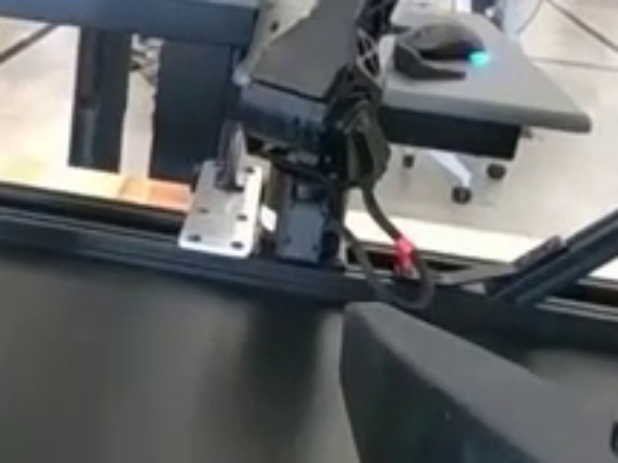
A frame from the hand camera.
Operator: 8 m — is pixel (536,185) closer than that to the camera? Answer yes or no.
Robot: yes
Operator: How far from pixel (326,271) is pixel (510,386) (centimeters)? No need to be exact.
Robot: Around 56 cm.
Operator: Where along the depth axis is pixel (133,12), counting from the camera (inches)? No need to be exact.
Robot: That's 38 in.
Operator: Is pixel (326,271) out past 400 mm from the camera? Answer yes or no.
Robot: yes
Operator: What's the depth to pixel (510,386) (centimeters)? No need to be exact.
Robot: 9 cm, roughly.
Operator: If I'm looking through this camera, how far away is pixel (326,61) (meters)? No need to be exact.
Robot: Maybe 0.61 m.
